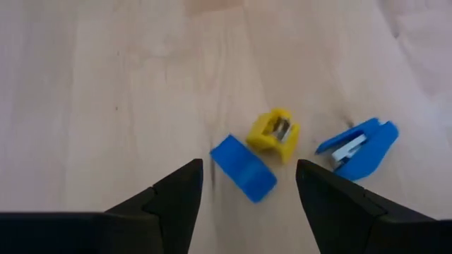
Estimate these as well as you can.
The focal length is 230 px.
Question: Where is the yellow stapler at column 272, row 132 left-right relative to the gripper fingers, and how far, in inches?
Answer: For the yellow stapler at column 272, row 132: 0.6 inches to the right.

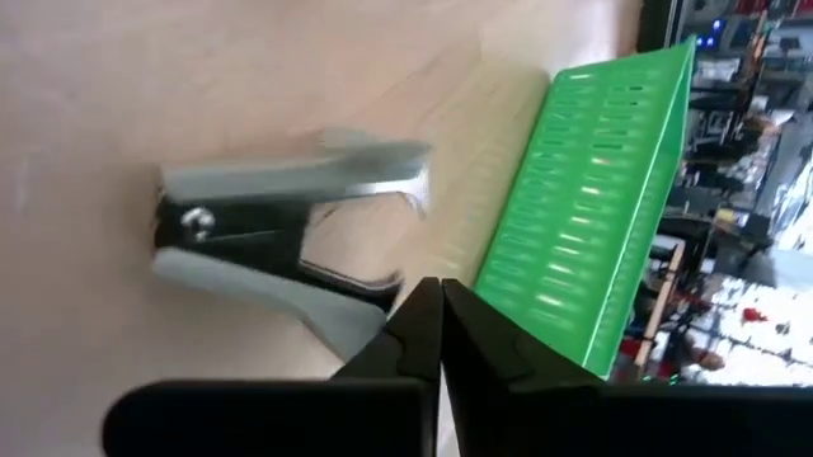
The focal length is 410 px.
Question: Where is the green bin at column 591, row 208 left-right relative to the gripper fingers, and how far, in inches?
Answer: For the green bin at column 591, row 208: 2.6 inches to the right.

